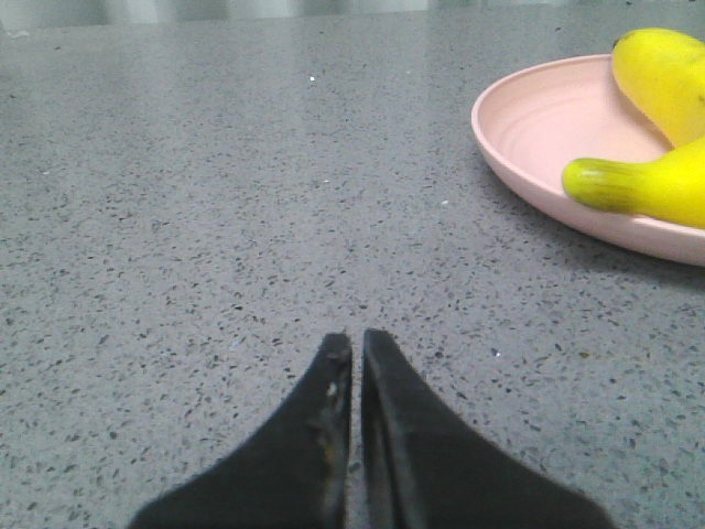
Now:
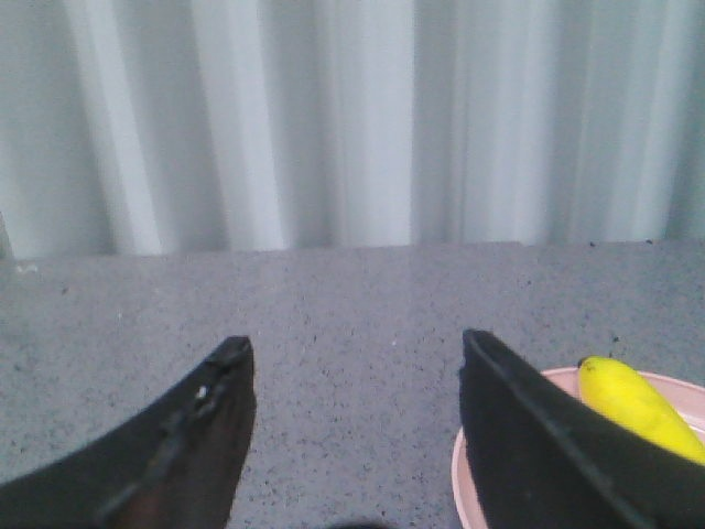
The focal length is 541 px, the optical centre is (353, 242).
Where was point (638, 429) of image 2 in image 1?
[679, 71]
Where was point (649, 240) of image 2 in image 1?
[691, 0]
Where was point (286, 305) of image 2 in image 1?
[293, 52]
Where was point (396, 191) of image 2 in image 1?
out of view
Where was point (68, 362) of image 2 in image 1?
[64, 90]
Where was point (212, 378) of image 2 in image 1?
on the gripper
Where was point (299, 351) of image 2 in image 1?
[306, 79]
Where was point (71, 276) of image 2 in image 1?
[63, 39]
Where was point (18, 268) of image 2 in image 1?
[8, 34]
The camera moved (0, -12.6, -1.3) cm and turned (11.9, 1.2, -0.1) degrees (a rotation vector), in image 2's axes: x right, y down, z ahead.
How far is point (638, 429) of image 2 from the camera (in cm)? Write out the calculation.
In image 1: (679, 71)
Lens distortion: small
Without the rotation = (679, 71) rotated by (-11.9, -1.2, 0.1) degrees = (651, 190)
Disparity in y = 190 − 429 = -239 px
Pixels from centre = 190 − 242 = -52 px
Depth = (focal length × move down − pixels from centre × move ahead) ÷ disparity = (541 × (-12.6) − (-52) × (-1.3)) ÷ (-239) = (-6816.6 − 67.6) ÷ (-239) = -6884.2 ÷ (-239) = 28.8 cm
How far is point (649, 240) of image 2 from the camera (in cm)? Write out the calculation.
In image 1: (691, 0)
Lens distortion: small
Without the rotation = (691, 0) rotated by (-11.9, -1.2, 0.1) degrees = (654, 128)
Disparity in y = 128 − 240 = -112 px
Pixels from centre = 128 − 242 = -114 px
Depth = (focal length × move down − pixels from centre × move ahead) ÷ disparity = (541 × (-12.6) − (-114) × (-1.3)) ÷ (-112) = (-6816.6 − 148.2) ÷ (-112) = -6964.8 ÷ (-112) = 62.2 cm
